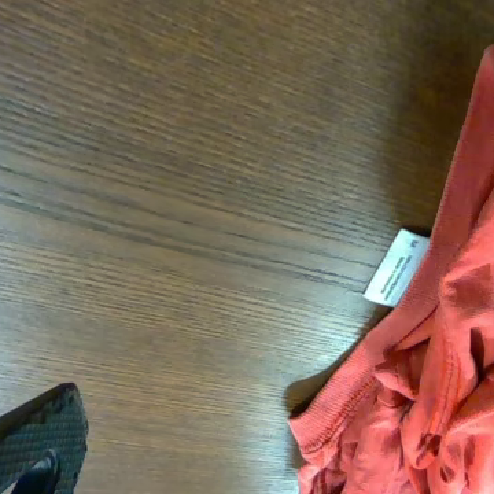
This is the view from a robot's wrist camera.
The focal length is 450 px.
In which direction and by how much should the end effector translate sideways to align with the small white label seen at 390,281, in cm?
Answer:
right: 3.6 centimeters
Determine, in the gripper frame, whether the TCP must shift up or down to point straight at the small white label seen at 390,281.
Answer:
down
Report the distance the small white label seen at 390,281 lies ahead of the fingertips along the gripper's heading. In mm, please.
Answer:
88 millimeters
